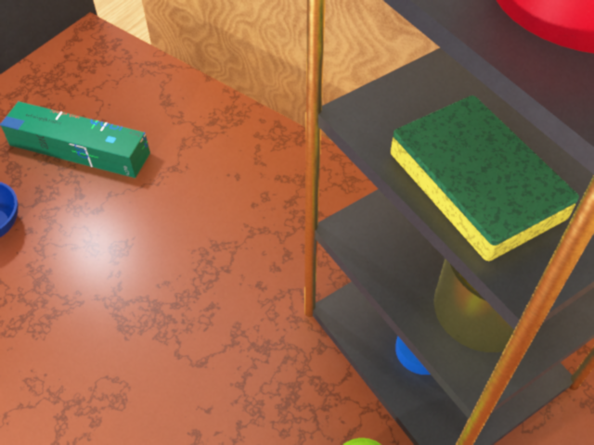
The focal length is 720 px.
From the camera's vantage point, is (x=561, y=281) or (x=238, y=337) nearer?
(x=561, y=281)

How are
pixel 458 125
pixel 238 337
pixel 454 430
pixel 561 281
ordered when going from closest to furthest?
pixel 561 281 < pixel 458 125 < pixel 454 430 < pixel 238 337

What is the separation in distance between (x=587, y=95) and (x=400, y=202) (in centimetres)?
17.8

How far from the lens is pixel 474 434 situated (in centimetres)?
56.4

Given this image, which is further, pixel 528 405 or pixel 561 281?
pixel 528 405

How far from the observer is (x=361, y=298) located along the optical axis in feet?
2.600

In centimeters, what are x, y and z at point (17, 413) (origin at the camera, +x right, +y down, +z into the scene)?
(-28.6, 19.5, 73.0)

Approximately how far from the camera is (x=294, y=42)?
1.051 metres

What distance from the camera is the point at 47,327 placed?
2.586ft

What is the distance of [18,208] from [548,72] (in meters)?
0.680

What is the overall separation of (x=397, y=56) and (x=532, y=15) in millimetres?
596

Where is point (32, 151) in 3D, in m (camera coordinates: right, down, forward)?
(-0.347, -0.093, 0.941)

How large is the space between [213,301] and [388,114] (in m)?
0.356

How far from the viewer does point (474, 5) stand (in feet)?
1.239

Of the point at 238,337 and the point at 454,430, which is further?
the point at 238,337

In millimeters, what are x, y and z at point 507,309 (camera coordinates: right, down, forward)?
(130, 54, 443)

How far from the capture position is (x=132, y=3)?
2.134 m

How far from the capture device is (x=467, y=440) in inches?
22.76

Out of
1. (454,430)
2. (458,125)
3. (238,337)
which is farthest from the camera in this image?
(238,337)

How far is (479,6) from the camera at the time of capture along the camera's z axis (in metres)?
0.377

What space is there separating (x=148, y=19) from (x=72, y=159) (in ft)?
1.401

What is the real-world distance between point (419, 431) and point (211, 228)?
342 mm

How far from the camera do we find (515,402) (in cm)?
72.1
